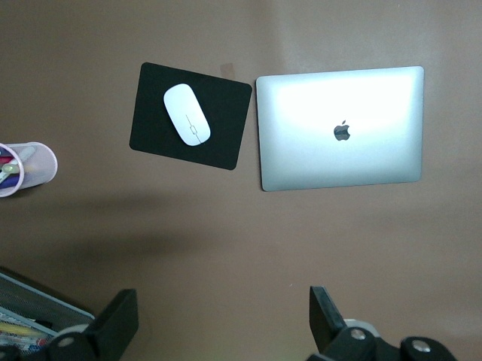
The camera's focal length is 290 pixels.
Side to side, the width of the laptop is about 21.0 cm.
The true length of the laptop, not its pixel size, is 30.3 cm.
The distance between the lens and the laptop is 53.8 cm.
